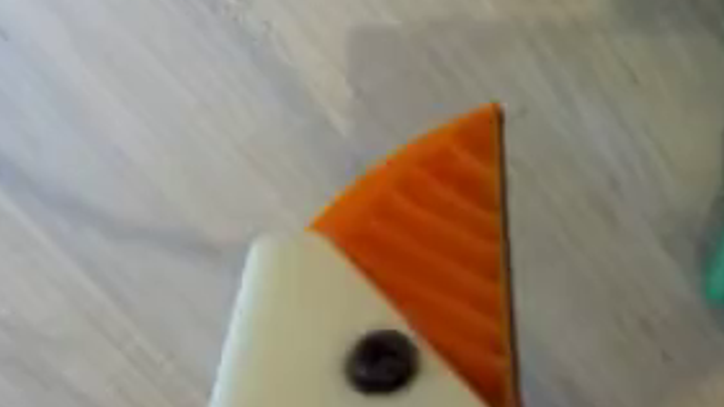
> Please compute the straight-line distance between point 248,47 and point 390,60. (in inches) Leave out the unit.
1.4
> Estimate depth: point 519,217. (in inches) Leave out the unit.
9.6
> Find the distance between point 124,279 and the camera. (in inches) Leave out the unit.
10.7
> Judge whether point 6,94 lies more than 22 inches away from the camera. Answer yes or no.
no
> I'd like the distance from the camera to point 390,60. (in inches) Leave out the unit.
9.3
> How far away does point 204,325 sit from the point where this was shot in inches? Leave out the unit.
10.8
